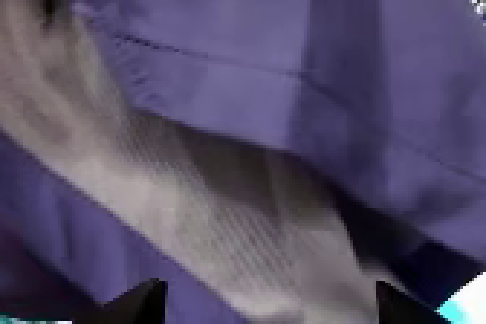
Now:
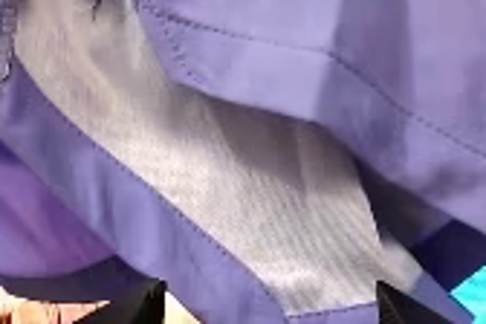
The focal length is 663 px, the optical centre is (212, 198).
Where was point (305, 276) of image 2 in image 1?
[282, 305]
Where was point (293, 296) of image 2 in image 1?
out of view
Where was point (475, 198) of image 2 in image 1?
[461, 218]
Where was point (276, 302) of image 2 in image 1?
out of view
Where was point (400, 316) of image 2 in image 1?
on the gripper
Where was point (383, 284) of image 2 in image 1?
on the gripper
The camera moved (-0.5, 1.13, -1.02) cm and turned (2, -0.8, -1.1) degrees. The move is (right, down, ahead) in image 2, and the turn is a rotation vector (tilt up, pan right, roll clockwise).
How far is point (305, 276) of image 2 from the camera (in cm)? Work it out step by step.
Same point in image 1: (282, 305)
Lens distortion: small
Without the rotation = (282, 305) rotated by (-2, 0.8, 1.1) degrees = (290, 331)
Parallax in y = 331 - 276 = 55 px
Pixels from centre = 331 - 198 = 133 px
Depth = (focal length × move down - pixels from centre × move ahead) / parallax = (663 × 1.13 - 133 × (-1.02)) / 55 = (749.19 - (-135.66)) / 55 = 884.85 / 55 = 16.1 cm
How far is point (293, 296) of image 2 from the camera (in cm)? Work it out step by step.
Same point in image 1: out of view, so can't triangulate
Estimated depth ≈ 16.6 cm
